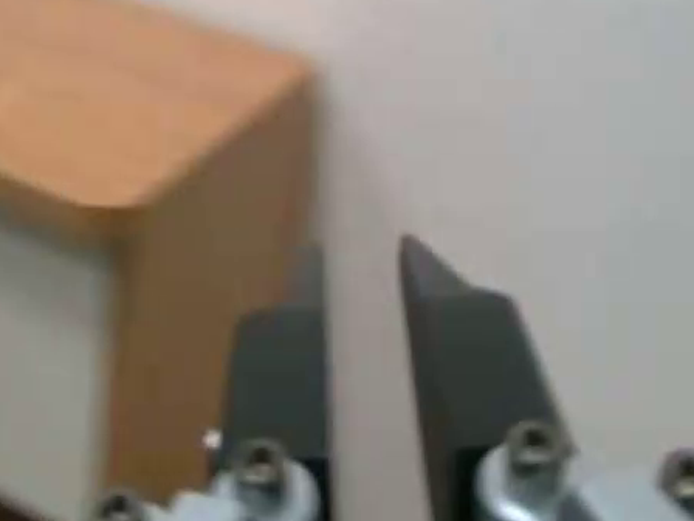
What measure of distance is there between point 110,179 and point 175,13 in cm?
31.6

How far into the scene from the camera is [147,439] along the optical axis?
17.13 inches

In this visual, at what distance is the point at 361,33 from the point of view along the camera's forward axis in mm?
618

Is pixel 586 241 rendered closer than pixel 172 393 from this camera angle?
No

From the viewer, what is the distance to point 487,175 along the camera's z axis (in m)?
0.623

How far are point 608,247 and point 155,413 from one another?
37.3 centimetres

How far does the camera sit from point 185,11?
0.648 metres

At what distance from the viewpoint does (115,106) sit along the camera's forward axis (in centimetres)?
44.3

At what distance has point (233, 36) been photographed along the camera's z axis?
63.4 cm

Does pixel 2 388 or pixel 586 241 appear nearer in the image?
pixel 2 388

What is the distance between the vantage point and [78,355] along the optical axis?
1.255ft

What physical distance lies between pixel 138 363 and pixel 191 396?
95 millimetres

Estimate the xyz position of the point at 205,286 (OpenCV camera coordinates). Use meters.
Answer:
(-0.088, 0.011, 0.467)

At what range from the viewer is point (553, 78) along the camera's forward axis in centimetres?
58.9

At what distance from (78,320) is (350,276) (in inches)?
13.21

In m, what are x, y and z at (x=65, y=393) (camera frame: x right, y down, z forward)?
(-0.148, 0.052, 0.393)

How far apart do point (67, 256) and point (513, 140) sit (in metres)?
0.372

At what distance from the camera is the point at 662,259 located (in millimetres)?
605

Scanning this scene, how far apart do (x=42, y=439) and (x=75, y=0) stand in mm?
318

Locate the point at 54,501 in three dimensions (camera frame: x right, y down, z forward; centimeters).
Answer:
(-16.3, 10.1, 41.7)
